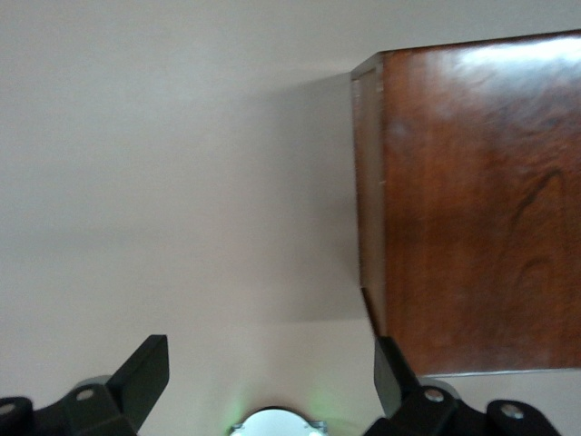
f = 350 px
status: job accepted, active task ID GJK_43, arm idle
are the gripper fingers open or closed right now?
open, spread apart
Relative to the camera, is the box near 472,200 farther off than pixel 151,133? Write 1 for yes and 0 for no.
0
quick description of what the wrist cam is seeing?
Two black gripper fingers at the bottom edge, a glossy reddish-brown wooden box-like object on the right, a rounded white object at the bottom center, and a plain pale background.
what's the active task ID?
The active task ID is GJK_43.
